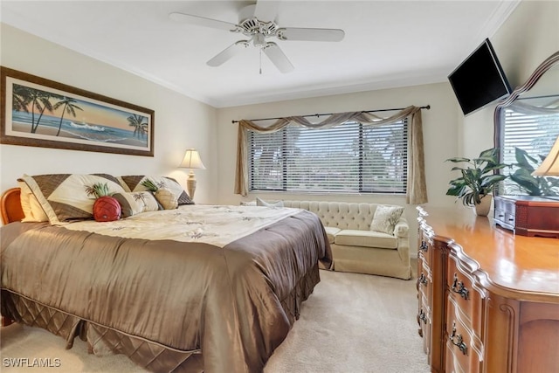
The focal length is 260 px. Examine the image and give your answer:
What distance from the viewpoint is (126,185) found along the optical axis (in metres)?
3.07

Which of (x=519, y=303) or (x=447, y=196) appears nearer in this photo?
(x=519, y=303)

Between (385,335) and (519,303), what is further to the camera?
(385,335)

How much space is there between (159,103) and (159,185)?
1401 millimetres

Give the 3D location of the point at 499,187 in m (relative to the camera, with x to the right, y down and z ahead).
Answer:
(1.67, 0.01, 2.01)

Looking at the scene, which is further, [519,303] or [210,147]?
[210,147]

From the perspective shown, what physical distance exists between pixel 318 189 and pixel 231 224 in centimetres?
258

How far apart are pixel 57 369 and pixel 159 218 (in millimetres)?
1147

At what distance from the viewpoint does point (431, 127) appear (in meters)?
3.76

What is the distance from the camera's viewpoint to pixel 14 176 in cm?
237

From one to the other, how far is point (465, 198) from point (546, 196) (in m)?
0.55

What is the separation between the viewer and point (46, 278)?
1.75 m

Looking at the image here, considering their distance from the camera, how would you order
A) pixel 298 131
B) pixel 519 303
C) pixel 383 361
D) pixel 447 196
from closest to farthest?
pixel 519 303
pixel 383 361
pixel 447 196
pixel 298 131

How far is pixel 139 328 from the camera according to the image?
1.47m

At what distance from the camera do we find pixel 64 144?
271 centimetres

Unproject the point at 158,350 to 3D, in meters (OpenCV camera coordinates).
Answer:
(-0.67, 0.91, 1.47)

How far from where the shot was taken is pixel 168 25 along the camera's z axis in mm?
2447

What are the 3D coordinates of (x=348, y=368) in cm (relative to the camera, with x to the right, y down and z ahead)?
(43, 114, 166)

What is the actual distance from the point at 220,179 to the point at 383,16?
376 cm

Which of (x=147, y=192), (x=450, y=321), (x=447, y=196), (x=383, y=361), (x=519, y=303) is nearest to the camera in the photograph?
(x=519, y=303)

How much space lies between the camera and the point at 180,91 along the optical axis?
421cm

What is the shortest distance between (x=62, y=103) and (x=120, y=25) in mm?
1008

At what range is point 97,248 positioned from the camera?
1632 millimetres
